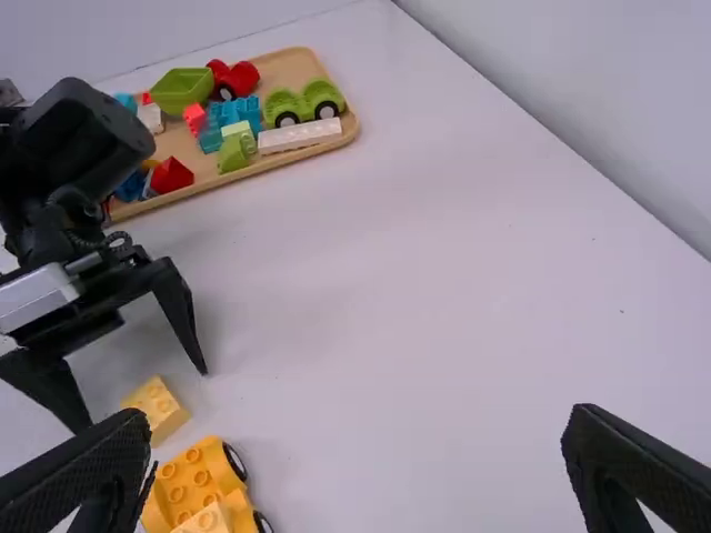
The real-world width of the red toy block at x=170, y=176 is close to 39 mm.
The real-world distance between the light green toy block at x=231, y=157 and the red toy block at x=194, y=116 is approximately 101 mm.
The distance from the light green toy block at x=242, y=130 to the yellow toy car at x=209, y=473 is 356 mm.
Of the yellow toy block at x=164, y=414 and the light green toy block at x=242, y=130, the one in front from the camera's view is the yellow toy block.
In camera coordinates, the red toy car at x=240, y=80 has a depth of 572 mm.
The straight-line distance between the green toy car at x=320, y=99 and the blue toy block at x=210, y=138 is 136 mm.
